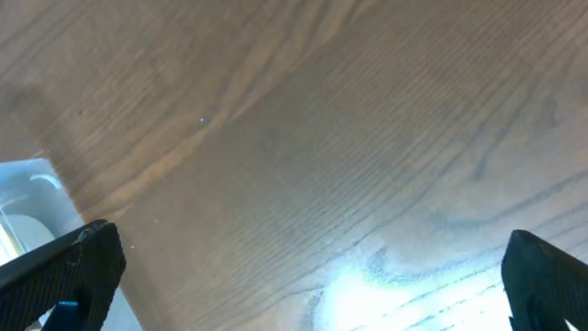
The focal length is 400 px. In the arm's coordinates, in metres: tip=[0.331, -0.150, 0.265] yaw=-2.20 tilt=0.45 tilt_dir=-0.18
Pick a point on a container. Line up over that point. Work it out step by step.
Container: pixel (8, 195)
Spot straight below the gripper: (369, 142)
Gap right in the picture ≈ -0.339 m
Gap up in the picture ≈ -0.055 m
Picture right, in the arm's axes = (cos(yaw), sin(yaw)) = (cos(-2.20), sin(-2.20)) = (-0.589, -0.808)
Picture up, in the arm's axes = (-sin(yaw), cos(yaw)) = (0.808, -0.589)
Move = gap right * picture right + gap up * picture up = -0.339 * (-0.589, -0.808) + (-0.055) * (0.808, -0.589) = (0.155, 0.306) m
New position = tip + move = (0.331, -0.150) + (0.155, 0.306) = (0.486, 0.156) m
Length of the move = sqrt(0.155^2 + 0.306^2) = 0.343 m
Lined up already (within 0.02 m)? 0.343 >= 0.02, so no
